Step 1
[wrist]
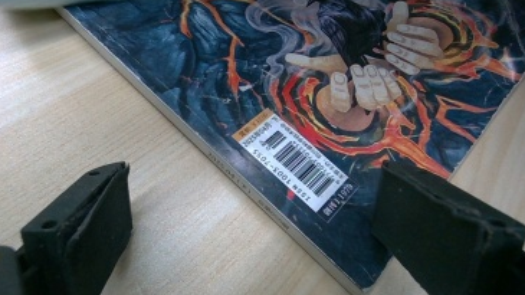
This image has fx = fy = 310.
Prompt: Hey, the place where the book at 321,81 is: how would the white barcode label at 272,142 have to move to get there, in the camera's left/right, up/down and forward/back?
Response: 23 millimetres to the right, 27 millimetres up and 17 millimetres forward

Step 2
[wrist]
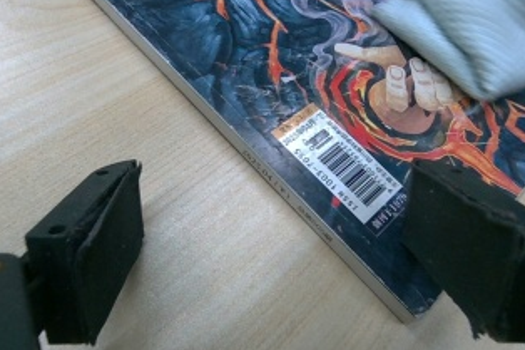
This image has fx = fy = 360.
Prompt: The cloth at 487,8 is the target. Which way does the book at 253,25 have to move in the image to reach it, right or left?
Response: right

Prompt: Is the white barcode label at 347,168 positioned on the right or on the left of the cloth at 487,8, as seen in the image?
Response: left

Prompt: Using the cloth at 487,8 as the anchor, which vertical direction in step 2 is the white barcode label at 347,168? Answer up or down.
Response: down

